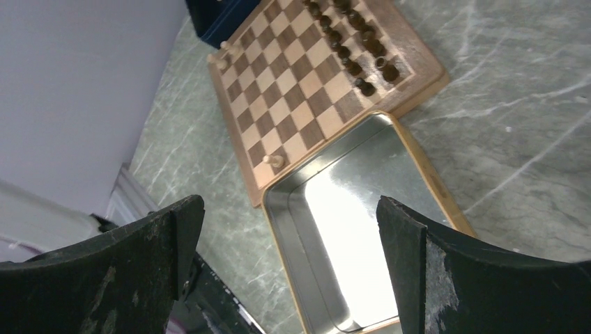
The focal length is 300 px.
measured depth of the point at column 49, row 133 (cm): 60.0
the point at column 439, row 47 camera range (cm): 32.3
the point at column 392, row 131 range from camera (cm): 33.2
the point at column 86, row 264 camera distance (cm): 7.0
